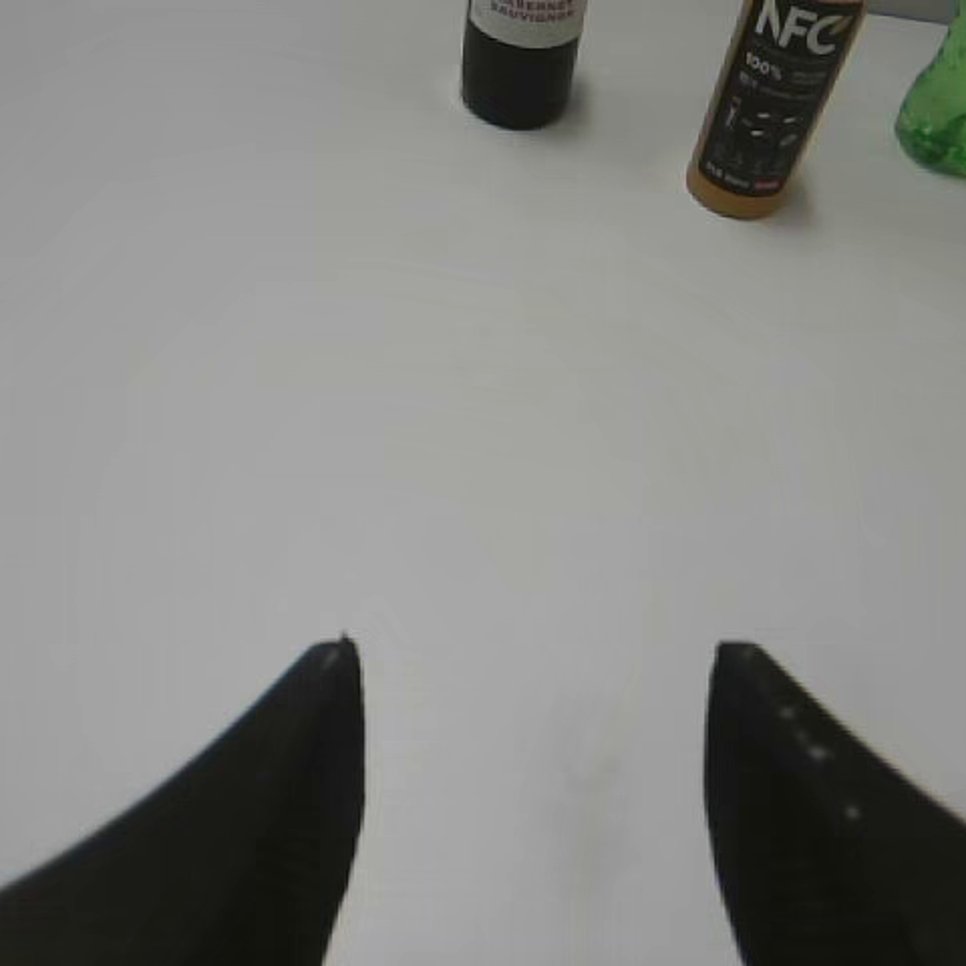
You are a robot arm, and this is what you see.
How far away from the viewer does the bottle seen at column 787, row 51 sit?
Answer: 43.9 centimeters.
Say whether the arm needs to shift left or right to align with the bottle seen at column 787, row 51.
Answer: Right.
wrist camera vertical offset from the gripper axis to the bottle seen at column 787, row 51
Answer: Up 8.5 centimeters.
